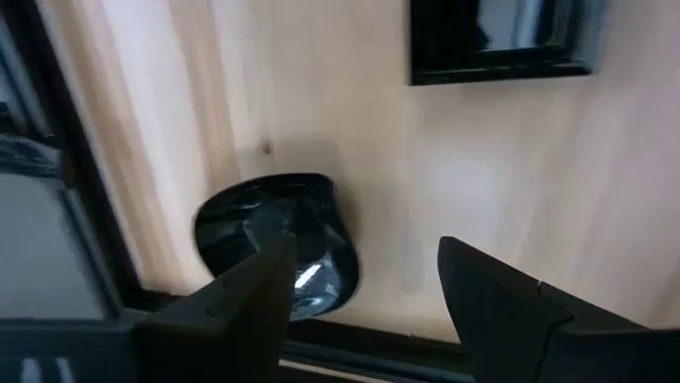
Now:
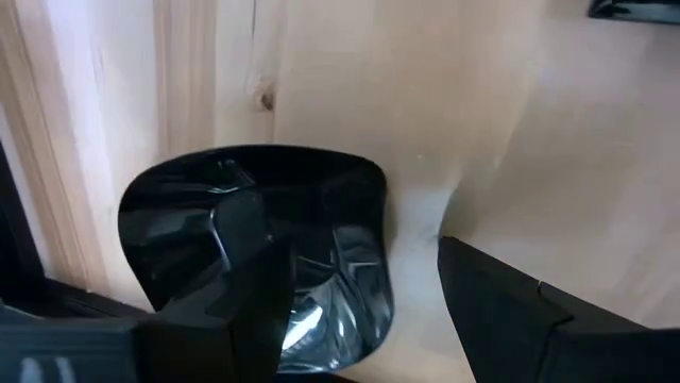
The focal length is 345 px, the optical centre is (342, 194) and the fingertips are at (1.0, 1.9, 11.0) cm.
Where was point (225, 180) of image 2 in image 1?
[251, 199]
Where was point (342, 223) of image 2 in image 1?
[323, 215]
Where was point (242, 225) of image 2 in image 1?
[266, 226]
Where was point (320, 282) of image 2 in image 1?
[317, 258]
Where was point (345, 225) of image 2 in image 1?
[325, 215]
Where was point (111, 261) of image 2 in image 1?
[185, 268]
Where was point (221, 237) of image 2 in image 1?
[255, 236]
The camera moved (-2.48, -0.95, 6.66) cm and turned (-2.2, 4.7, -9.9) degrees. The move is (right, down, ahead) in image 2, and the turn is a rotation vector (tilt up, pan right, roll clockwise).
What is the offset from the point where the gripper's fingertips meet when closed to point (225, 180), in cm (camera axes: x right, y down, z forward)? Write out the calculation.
In image 1: (251, 199)
Lens distortion: small
Without the rotation = (251, 199) rotated by (2.2, -4.7, 9.9) degrees = (222, 167)
Disparity in y = 167 - 180 = -13 px
Pixels from centre = 167 - 194 = -27 px
Depth = (focal length · move down - pixels from centre · move ahead) / disparity = (345 · (-0.95) - (-27) · 6.66) / (-13) = (-327.75 - (-179.82)) / (-13) = -147.93 / (-13) = 11.4 cm
Right of the camera = (x - centre x) · depth / focal length = (225 - 342) · 11.4 / 345 = -3.9 cm
Down from the camera = (y - centre y) · depth / focal length = (180 - 194) · 11.4 / 345 = -0.5 cm
From the fingertips = (right, down, depth) - fingertips = (-3.9, -0.5, 11.4) - (1.0, 1.9, 11.0) = (-4.9, -2.4, 0.4) cm
If I closed now, would that point be between the fingertips? no
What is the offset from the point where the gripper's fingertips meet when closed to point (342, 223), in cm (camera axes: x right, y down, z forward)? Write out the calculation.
In image 1: (323, 215)
Lens distortion: small
Without the rotation = (323, 215) rotated by (2.2, -4.7, 9.9) degrees = (292, 196)
Disparity in x = 292 - 342 = -50 px
Pixels from centre = 292 - 342 = -50 px
Depth = (focal length · move right - pixels from centre · move ahead) / disparity = (345 · (-2.48) - (-50) · 6.66) / (-50) = (-855.6 - (-333)) / (-50) = -522.6 / (-50) = 10.5 cm
Right of the camera = (x - centre x) · depth / focal length = (342 - 342) · 10.5 / 345 = 0.0 cm
Down from the camera = (y - centre y) · depth / focal length = (223 - 194) · 10.5 / 345 = 0.9 cm
From the fingertips = (right, down, depth) - fingertips = (0.0, 0.9, 10.5) - (1.0, 1.9, 11.0) = (-1.0, -1.0, -0.5) cm
If I closed now, would that point be between the fingertips? maybe
